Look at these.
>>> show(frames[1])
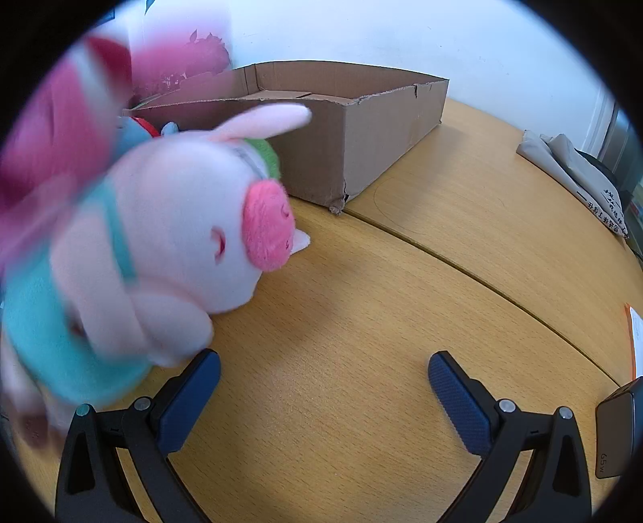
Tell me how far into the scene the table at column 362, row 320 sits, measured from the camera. 0.126 m.
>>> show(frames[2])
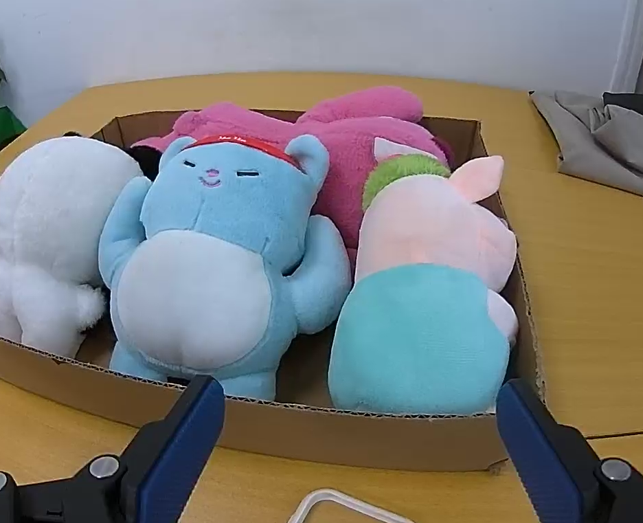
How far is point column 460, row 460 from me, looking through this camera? 0.213 m.
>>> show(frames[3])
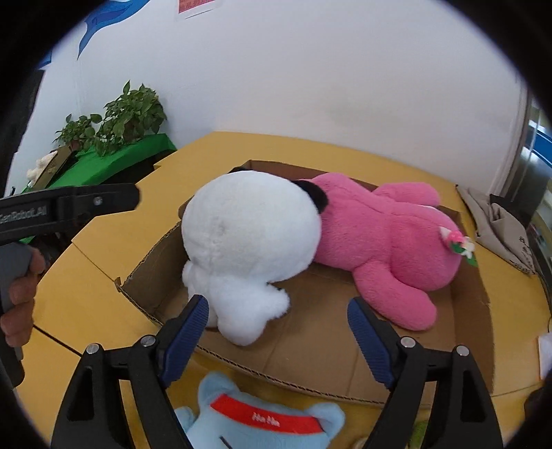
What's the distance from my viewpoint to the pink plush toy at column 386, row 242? 0.256 m.
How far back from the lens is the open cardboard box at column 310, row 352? 0.221 m.
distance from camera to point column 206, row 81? 0.721 m.
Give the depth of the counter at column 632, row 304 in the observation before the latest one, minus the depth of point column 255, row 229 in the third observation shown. 0.134 m.
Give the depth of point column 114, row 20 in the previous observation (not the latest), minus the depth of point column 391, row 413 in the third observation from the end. 0.702 m.
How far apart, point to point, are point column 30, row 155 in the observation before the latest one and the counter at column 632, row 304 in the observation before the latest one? 0.547 m.
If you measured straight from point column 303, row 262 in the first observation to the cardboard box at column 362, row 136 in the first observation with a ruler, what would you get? 0.091 m.
